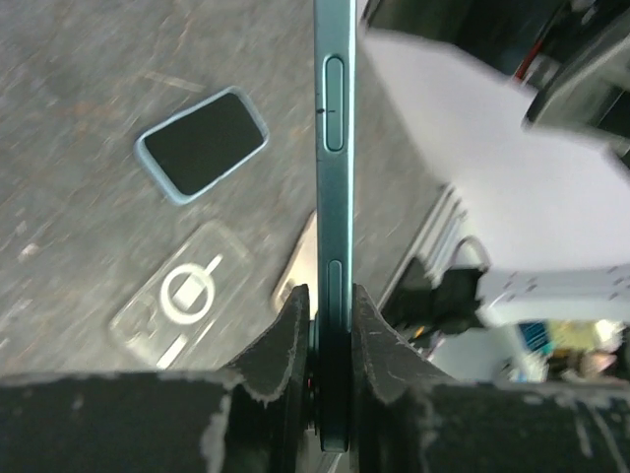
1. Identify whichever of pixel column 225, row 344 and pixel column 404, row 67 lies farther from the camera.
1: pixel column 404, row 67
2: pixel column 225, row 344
1: pixel column 404, row 67
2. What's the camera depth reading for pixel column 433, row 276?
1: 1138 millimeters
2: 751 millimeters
2: 751 millimeters
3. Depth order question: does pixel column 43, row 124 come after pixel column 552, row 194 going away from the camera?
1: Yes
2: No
2: No
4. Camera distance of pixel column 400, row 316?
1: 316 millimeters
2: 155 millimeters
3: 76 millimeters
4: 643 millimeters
4: 643 millimeters
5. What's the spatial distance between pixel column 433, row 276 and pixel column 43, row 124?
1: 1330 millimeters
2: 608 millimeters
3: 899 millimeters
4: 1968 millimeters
2: 608 millimeters
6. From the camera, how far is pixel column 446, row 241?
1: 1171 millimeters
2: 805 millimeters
2: 805 millimeters
